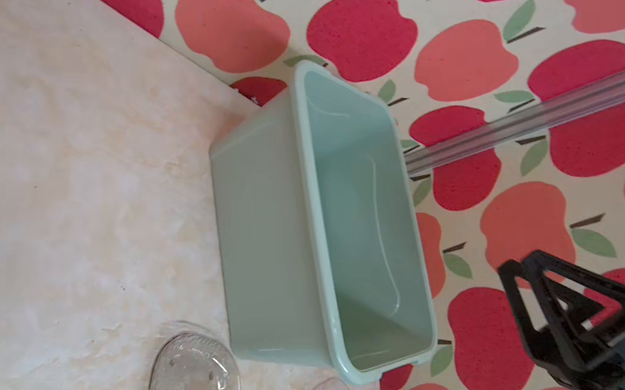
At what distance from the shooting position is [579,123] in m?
0.874

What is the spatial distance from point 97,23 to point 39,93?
14.3 cm

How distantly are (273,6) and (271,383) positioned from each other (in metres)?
0.519

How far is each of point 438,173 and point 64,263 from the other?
80.9 cm

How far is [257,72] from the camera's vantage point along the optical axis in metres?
0.721

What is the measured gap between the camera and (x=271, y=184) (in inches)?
20.35

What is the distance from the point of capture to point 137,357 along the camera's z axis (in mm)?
423

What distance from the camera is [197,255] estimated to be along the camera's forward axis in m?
0.541

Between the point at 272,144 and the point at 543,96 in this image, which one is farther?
the point at 543,96

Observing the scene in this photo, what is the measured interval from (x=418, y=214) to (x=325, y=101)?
18.27 inches

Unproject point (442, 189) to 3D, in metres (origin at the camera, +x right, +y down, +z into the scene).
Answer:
(0.261, -0.004, 0.975)

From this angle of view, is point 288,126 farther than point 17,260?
Yes

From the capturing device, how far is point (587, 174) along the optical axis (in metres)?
0.838

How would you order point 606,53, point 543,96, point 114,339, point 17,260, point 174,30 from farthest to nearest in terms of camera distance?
point 543,96, point 606,53, point 174,30, point 114,339, point 17,260

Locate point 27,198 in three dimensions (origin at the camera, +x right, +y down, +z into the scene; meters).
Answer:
(-0.301, 0.000, 0.371)

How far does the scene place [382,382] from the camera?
904 mm

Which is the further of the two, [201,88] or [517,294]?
[201,88]

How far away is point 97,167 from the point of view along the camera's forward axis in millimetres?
451

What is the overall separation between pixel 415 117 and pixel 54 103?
2.223 ft

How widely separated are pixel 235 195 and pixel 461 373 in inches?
22.29

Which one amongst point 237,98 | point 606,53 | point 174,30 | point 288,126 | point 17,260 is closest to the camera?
point 17,260

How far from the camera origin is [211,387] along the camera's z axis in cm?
49.0

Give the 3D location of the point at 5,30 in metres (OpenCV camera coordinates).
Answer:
(-0.342, -0.176, 0.403)
